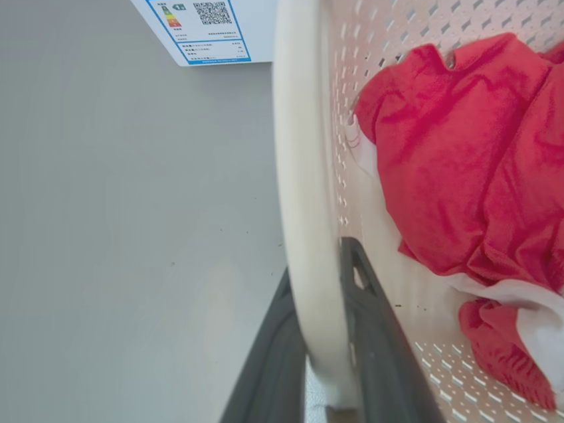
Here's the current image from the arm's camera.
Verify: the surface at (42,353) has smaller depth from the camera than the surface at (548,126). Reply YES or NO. NO
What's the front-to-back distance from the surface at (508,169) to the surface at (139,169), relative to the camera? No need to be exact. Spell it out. ten centimetres
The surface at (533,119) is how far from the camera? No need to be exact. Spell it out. sixteen centimetres
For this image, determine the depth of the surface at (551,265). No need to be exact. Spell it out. fifteen centimetres
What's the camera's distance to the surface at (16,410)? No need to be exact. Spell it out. twenty-six centimetres
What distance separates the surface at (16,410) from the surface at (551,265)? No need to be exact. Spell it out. thirty-eight centimetres
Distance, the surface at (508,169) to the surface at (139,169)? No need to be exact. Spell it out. twenty-five centimetres
